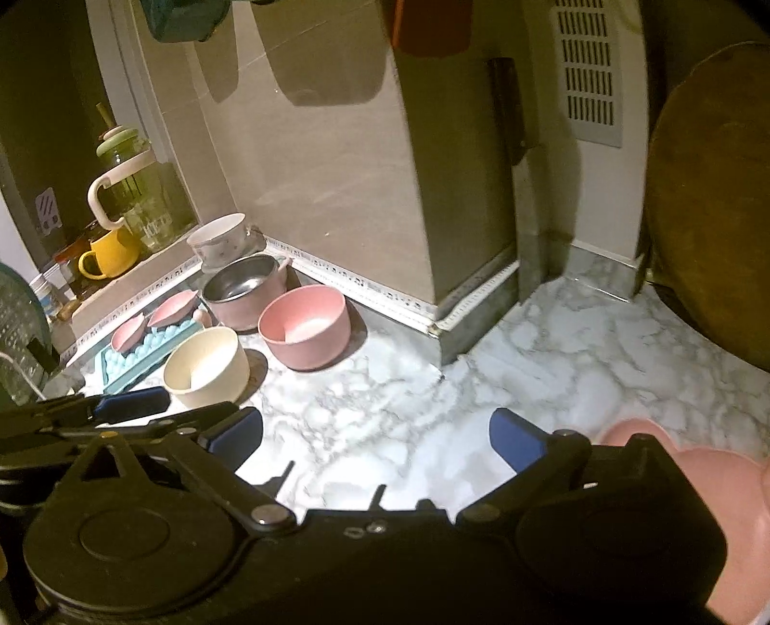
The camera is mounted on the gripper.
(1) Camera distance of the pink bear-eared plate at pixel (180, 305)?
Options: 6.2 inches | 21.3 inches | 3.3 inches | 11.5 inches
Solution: 21.3 inches
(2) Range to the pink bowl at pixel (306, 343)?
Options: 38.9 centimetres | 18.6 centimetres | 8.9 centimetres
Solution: 38.9 centimetres
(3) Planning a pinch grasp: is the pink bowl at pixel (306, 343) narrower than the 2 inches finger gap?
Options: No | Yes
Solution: No
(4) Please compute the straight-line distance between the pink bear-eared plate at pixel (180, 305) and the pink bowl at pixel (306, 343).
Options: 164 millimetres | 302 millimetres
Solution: 302 millimetres
